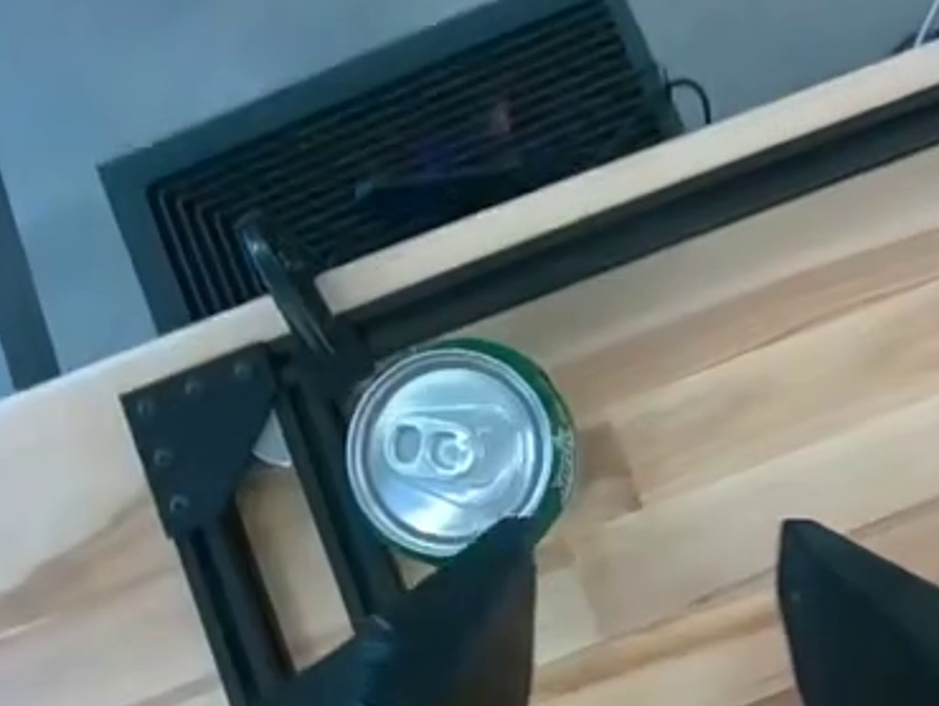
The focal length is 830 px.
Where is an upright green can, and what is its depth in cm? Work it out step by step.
Pixel: (453, 453)
Edges: (351, 485), (553, 403)
Apparent span = sqrt((553 - 351)^2 + (485 - 403)^2) = 218 px
Physical span: about 5.7 cm
Distance = focal length * physical span / apparent span = 830 * 5.7 / 218 = 21.7 cm
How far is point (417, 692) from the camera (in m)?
0.06
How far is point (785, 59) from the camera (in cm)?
109.4
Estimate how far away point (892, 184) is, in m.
0.34
